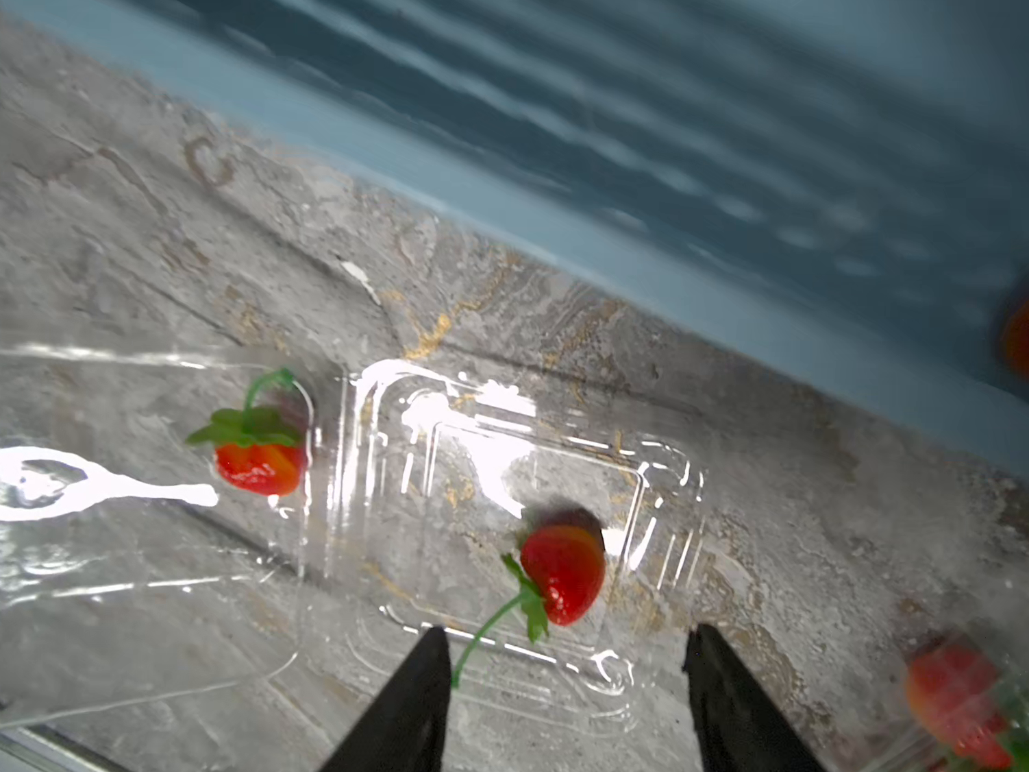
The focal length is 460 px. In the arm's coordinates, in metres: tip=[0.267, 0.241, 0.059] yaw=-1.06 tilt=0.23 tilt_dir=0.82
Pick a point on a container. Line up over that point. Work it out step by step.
Container: pixel (129, 582)
Going straight down, the gripper lands at: (590, 534)
Error right in the image ≈ -0.173 m
Error up in the image ≈ -0.034 m
Image right, in the arm's axes = (cos(yaw), sin(yaw)) = (cos(-1.06), sin(-1.06)) = (0.489, -0.872)
Image up, in the arm's axes = (-sin(yaw), cos(yaw)) = (0.872, 0.489)
Move = error right × image right + error up × image up = -0.173 × (0.489, -0.872) + (-0.034) × (0.872, 0.489) = (-0.114, 0.134) m
Goal = tip + move = (0.267, 0.241) + (-0.114, 0.134) = (0.153, 0.375) m
Length of the move = √((-0.114)² + 0.134²) = 0.176 m
Lined up before the move (within 0.02 m)? 0.176 ≥ 0.02, so no
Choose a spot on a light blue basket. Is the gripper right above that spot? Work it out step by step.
Light blue basket: pixel (814, 168)
Going straight down, the gripper lands at: (590, 534)
Error right in the image ≈ 0.055 m
Error up in the image ≈ 0.095 m
Image right, in the arm's axes = (cos(yaw), sin(yaw)) = (cos(-1.06), sin(-1.06)) = (0.489, -0.872)
Image up, in the arm's axes = (-sin(yaw), cos(yaw)) = (0.872, 0.489)
Move = error right × image right + error up × image up = 0.055 × (0.489, -0.872) + 0.095 × (0.872, 0.489) = (0.110, -0.002) m
Goal = tip + move = (0.267, 0.241) + (0.110, -0.002) = (0.377, 0.239) m
Length of the move = √(0.110² + (-0.002)²) = 0.110 m
Lined up (within 0.02 m)? 0.110 ≥ 0.02, so no
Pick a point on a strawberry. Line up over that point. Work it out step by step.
Strawberry: pixel (257, 442)
Going straight down, the gripper lands at: (590, 534)
Error right in the image ≈ -0.098 m
Error up in the image ≈ 0.026 m
Image right, in the arm's axes = (cos(yaw), sin(yaw)) = (cos(-1.06), sin(-1.06)) = (0.489, -0.872)
Image up, in the arm's axes = (-sin(yaw), cos(yaw)) = (0.872, 0.489)
Move = error right × image right + error up × image up = -0.098 × (0.489, -0.872) + 0.026 × (0.872, 0.489) = (-0.025, 0.098) m
Goal = tip + move = (0.267, 0.241) + (-0.025, 0.098) = (0.242, 0.339) m
Length of the move = √((-0.025)² + 0.098²) = 0.101 m
Lined up before the move (within 0.02 m)? 0.101 ≥ 0.02, so no
